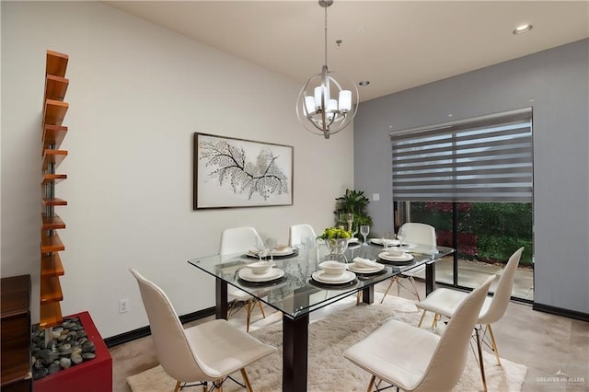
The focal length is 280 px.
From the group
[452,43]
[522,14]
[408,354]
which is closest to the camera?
[408,354]

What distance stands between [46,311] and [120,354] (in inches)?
36.6

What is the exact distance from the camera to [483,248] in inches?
143

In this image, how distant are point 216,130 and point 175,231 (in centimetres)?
113

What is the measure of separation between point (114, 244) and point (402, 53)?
11.2 feet

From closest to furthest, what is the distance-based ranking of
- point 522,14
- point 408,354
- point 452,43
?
1. point 408,354
2. point 522,14
3. point 452,43

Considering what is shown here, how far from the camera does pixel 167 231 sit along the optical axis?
103 inches

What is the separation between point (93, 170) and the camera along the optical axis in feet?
7.24

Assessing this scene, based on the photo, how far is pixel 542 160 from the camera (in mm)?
2996

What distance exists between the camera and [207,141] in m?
2.87

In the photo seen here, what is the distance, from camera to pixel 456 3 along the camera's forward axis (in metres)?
2.24

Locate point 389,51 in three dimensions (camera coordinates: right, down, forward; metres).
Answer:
(1.03, -1.56, 3.00)

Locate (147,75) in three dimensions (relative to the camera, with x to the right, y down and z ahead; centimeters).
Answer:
(-132, -108, 250)

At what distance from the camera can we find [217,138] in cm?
296

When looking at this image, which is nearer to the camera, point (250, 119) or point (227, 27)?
point (227, 27)

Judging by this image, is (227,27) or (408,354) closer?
(408,354)

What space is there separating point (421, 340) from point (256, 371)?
3.77ft

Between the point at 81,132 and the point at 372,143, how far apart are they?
3.79m

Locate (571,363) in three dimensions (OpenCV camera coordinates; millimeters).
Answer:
(2046, 1238, 2053)

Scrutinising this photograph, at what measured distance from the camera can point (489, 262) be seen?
11.9 feet

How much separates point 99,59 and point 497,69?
413cm

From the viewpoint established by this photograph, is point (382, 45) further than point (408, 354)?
Yes

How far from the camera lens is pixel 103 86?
226 cm
